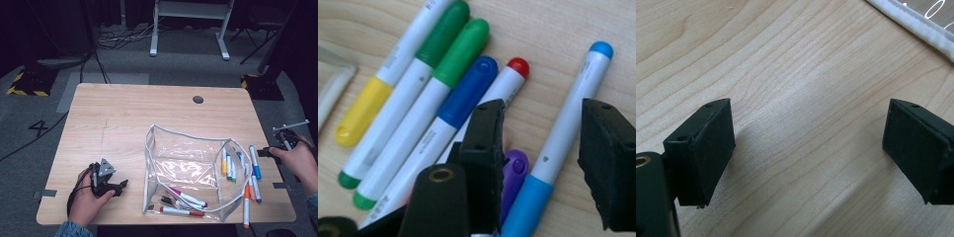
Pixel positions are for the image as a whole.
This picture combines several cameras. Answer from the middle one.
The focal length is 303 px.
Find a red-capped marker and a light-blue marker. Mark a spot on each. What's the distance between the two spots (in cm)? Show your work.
Red-capped marker: at (511, 78), depth ≈ 18.0 cm
Light-blue marker: at (554, 158), depth ≈ 17.1 cm
Difference across the image ≈ 5.2 cm
Depth difference = 18.0 − 17.1 = 0.9 cm
Distance = √(difference across the image² + depth difference²) = √(5.2² + 0.9²) = 5.3 cm
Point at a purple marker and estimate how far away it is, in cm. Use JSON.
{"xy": [514, 176], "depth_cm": 17.0}
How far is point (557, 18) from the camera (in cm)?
19.8
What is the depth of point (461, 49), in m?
0.185
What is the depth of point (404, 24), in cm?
20.9
